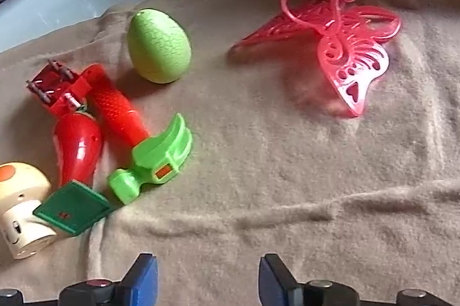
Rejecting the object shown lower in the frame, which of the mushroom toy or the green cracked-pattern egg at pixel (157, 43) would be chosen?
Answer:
the green cracked-pattern egg
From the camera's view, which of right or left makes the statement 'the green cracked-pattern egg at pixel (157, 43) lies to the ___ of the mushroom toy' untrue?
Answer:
left
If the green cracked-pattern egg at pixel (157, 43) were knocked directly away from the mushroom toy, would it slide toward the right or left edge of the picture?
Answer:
right
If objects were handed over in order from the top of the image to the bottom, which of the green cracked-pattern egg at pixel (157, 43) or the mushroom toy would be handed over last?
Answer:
the mushroom toy
